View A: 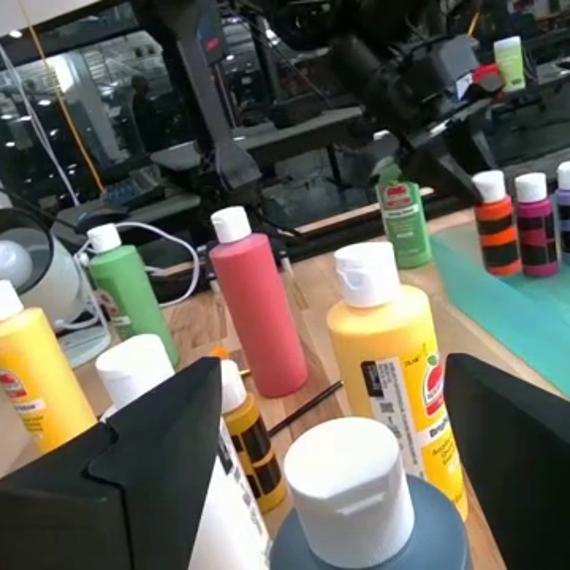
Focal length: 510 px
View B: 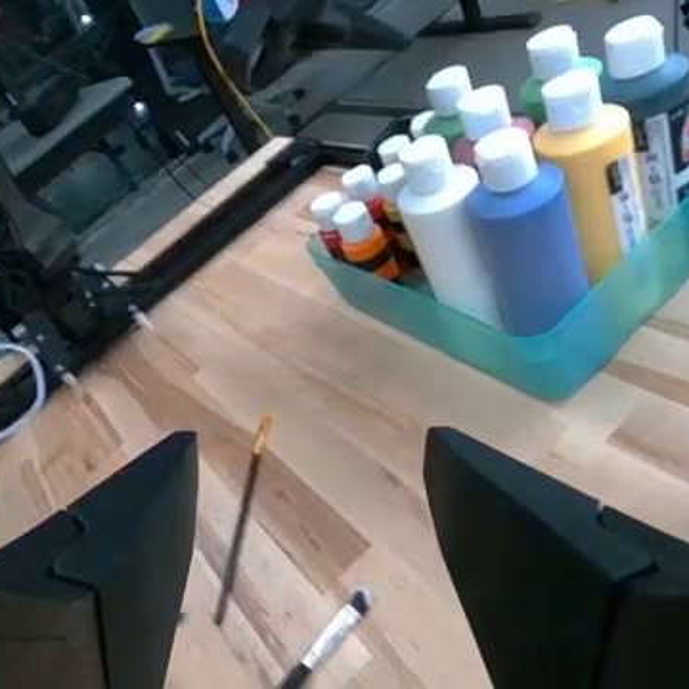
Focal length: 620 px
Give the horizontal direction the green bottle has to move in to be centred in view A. right
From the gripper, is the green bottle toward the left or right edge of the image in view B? right
